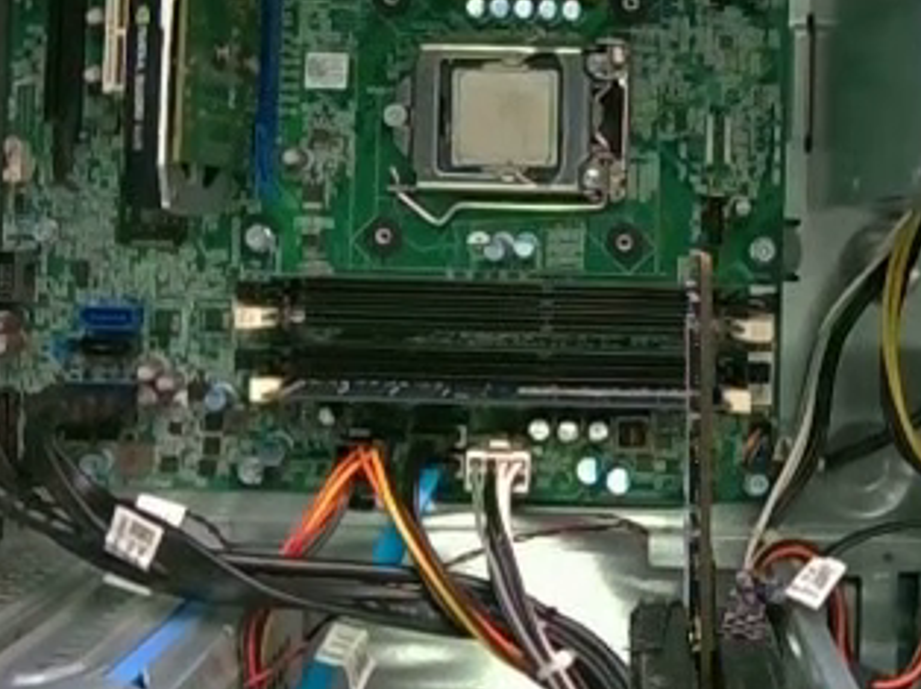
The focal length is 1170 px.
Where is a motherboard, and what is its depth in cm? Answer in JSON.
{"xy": [400, 101], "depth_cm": 35.9}
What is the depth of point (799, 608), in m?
0.296
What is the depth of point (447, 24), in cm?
36.3
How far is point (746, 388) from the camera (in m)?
0.344
